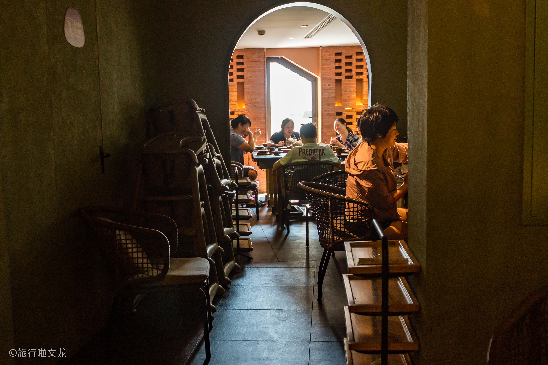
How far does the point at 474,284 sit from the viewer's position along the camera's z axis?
1.67 m

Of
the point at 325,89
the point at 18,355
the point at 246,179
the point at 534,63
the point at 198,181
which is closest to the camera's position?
the point at 534,63

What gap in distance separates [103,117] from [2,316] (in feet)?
4.67

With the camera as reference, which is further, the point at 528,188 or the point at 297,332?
the point at 297,332

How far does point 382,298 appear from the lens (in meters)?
1.66

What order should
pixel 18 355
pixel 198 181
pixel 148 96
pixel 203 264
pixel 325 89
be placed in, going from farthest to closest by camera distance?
pixel 325 89 > pixel 148 96 > pixel 198 181 > pixel 203 264 > pixel 18 355

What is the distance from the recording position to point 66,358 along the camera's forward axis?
2309 mm

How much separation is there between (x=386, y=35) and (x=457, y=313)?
10.4 feet

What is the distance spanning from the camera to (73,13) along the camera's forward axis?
8.13 ft

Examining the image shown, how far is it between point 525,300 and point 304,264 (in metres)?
3.07

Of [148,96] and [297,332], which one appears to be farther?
[148,96]

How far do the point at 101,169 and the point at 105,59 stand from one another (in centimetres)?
74

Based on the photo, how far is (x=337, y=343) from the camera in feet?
8.13

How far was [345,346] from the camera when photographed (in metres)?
2.33

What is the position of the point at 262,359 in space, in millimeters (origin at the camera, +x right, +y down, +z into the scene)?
(-63, 940, 2314)

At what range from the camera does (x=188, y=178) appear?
2.98m

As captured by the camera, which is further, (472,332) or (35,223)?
(35,223)

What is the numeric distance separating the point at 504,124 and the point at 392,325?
98cm

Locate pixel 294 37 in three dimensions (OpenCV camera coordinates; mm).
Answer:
(476, -3340, 10094)

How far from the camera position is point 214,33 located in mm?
4199

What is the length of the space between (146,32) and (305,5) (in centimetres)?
154

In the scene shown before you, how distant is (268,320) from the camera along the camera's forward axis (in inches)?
110

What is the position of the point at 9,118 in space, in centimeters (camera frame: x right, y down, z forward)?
(-113, -28, 188)
